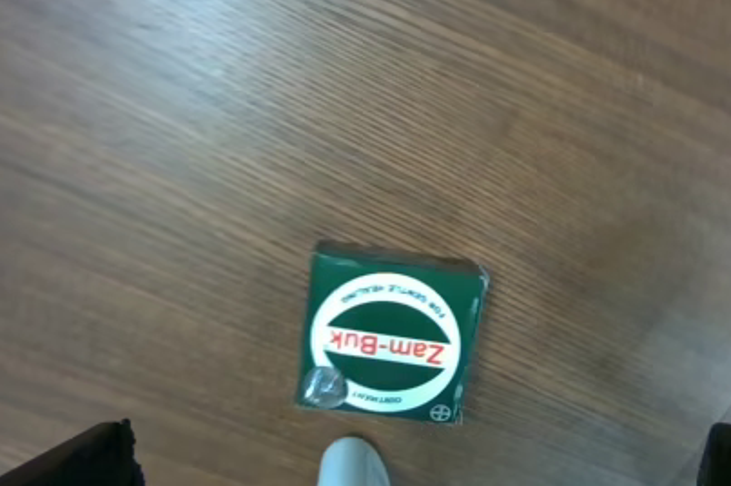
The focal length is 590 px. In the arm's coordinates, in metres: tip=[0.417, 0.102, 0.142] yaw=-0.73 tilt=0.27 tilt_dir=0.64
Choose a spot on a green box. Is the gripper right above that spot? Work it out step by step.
Green box: at (394, 300)
Spot straight below the gripper: (400, 272)
Offset right in the picture: about -0.001 m
Offset up in the picture: about -0.011 m
Picture right, in the arm's axes = (cos(yaw), sin(yaw)) = (cos(-0.73), sin(-0.73)) = (0.745, -0.667)
Picture up, in the arm's axes = (-sin(yaw), cos(yaw)) = (0.667, 0.745)
Move = offset right * picture right + offset up * picture up = -0.001 * (0.745, -0.667) + (-0.011) * (0.667, 0.745) = (-0.008, -0.008) m
Target = tip + move = (0.417, 0.102) + (-0.008, -0.008) = (0.409, 0.094) m
Length of the move = sqrt((-0.008)^2 + (-0.008)^2) = 0.011 m
Lined up (within 0.02 m)? 0.011 < 0.02, so yes
